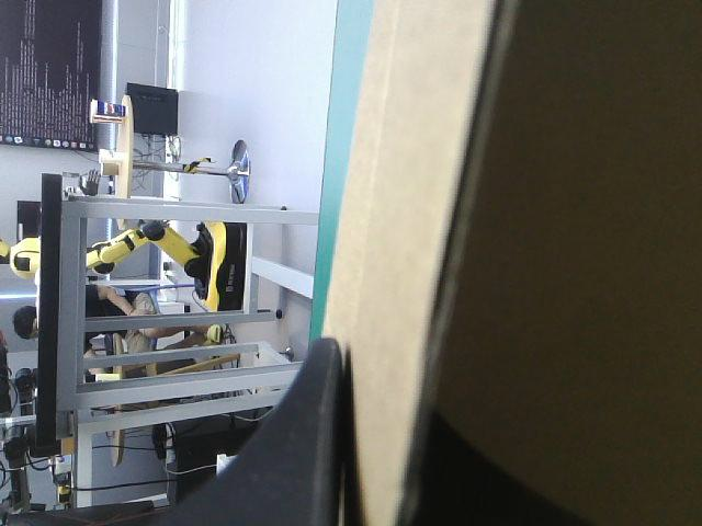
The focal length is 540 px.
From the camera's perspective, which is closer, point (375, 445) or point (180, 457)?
point (375, 445)

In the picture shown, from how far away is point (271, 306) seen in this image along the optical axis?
101.78 inches

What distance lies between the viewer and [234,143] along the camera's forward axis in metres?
3.048

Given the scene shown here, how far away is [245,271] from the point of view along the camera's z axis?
2.493 meters

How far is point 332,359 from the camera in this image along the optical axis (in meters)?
0.104

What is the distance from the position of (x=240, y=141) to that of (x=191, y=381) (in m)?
1.661

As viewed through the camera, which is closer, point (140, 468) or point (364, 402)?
point (364, 402)

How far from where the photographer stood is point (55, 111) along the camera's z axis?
389.3 centimetres

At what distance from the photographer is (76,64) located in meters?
3.926

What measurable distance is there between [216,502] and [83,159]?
4448 millimetres

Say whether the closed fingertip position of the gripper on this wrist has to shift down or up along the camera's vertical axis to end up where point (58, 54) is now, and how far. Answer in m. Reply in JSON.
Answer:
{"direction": "up", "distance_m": 1.317}

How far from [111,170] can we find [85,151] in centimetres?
132.7

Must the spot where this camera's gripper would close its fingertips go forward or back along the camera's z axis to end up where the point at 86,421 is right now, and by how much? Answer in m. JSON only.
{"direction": "forward", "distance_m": 1.354}

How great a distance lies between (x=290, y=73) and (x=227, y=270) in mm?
944

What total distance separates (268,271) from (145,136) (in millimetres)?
2067

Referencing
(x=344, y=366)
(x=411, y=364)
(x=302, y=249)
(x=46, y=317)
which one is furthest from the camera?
(x=302, y=249)

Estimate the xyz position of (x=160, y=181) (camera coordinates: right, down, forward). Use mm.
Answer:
(-1290, -381, 3782)

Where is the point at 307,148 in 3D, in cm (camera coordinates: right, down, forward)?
(-16.5, -37.4, 230.5)

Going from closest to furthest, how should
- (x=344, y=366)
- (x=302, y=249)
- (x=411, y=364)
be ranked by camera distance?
1. (x=411, y=364)
2. (x=344, y=366)
3. (x=302, y=249)

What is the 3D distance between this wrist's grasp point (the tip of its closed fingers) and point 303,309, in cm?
221.7

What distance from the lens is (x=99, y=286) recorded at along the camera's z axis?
3.230 meters

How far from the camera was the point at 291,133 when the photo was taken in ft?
8.021

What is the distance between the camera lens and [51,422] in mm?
1257

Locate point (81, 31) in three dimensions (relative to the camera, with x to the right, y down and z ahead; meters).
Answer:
(-1.894, -1.470, 3.924)

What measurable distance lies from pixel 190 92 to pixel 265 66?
4.236ft

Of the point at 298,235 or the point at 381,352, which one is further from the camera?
the point at 298,235

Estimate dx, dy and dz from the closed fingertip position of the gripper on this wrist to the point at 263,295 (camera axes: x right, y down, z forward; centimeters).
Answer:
(-40.6, 26.0, 253.6)
